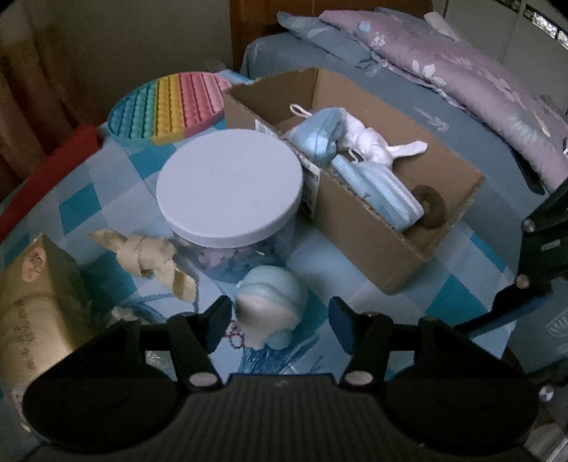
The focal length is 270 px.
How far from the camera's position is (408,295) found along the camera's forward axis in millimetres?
195

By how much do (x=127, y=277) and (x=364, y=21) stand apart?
94.8 centimetres

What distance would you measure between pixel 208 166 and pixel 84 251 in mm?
157

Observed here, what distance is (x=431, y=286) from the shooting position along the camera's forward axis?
199mm

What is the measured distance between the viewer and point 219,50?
898 mm

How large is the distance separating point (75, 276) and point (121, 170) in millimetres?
143

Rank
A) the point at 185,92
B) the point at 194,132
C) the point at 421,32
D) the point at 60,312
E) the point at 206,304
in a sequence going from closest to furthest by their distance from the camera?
1. the point at 60,312
2. the point at 206,304
3. the point at 194,132
4. the point at 185,92
5. the point at 421,32

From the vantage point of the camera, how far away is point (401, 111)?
1.817ft

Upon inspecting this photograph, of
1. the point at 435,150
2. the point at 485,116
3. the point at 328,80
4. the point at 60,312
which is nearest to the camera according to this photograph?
the point at 60,312

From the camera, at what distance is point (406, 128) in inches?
8.87

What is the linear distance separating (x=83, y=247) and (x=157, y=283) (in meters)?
0.10

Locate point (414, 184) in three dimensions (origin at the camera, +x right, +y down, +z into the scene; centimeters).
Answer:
(14.0, -5.7, 25.2)

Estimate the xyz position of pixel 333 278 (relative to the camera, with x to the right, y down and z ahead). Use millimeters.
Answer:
(40, 31, 201)

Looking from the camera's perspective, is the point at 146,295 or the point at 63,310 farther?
the point at 146,295

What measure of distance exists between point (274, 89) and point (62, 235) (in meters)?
0.28

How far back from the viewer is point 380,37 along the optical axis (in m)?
0.61

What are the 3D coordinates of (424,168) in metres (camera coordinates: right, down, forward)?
(0.143, -0.070, 0.232)

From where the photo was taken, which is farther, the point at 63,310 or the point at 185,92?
the point at 185,92

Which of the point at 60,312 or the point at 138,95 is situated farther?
the point at 138,95

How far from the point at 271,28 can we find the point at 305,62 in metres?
0.32

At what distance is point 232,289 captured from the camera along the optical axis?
0.19m

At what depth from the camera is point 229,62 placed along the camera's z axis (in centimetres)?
96.3

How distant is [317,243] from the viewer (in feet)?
0.71
